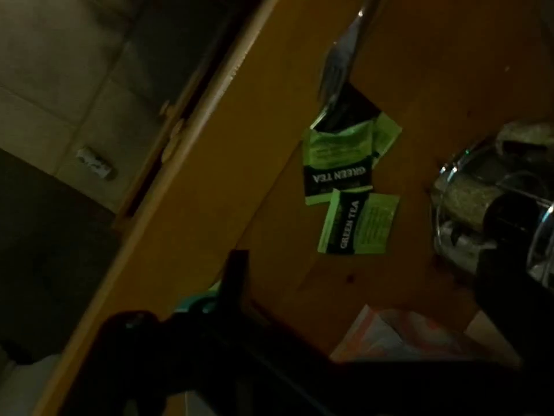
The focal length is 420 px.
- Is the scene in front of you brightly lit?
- No, it's quite dark.
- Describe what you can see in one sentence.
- In dim light, a wooden surface holds green and black tea sachets, a fork and a rack with jars, with a tiled floor visible beyond its edge and a dark gripper in the foreground.
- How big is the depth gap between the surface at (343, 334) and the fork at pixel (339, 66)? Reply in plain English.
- 100 mm.
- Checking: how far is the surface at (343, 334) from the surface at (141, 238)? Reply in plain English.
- Roughly 238 mm.
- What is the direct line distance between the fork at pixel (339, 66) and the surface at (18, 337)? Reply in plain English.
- About 1335 mm.
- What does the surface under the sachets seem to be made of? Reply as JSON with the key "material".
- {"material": "wood"}
